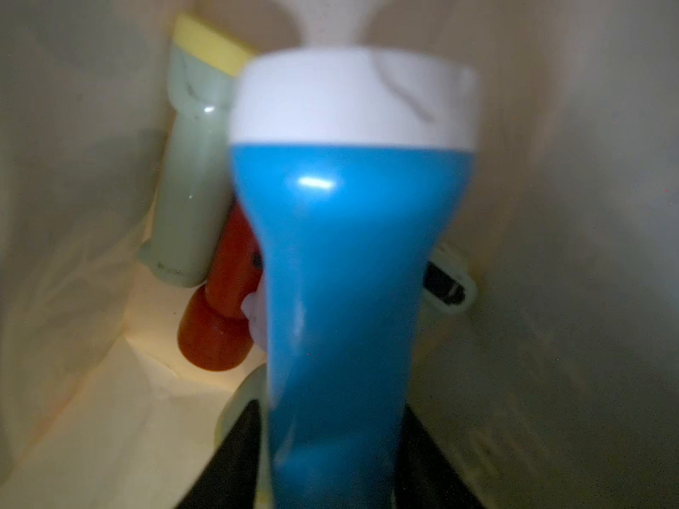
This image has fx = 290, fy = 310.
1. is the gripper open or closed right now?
it looks closed around the blue flashlight.
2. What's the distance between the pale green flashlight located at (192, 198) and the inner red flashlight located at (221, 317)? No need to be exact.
6 cm.
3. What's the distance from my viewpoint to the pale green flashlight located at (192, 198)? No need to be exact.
12 cm.
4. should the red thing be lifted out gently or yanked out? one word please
gently
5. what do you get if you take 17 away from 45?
45 minus 17 is 28.
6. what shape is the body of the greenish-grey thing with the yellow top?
a long cylinder
